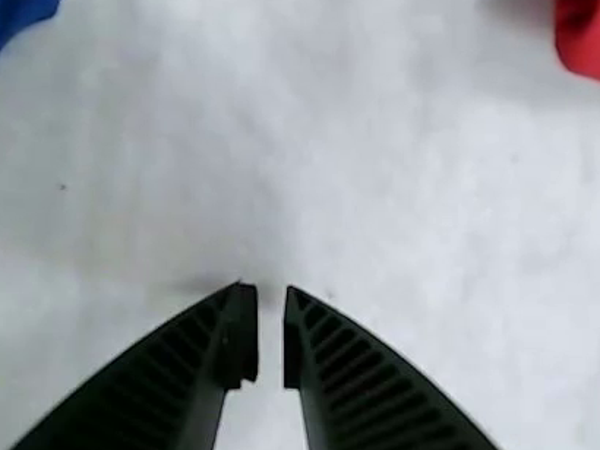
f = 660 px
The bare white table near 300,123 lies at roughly 0.12 meters from the camera.
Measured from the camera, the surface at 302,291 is 0.12 meters away.
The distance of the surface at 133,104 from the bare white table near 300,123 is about 0.03 meters.
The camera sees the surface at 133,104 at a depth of 0.12 meters.
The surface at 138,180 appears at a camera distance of 0.12 meters.
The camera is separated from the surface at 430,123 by 0.12 meters.
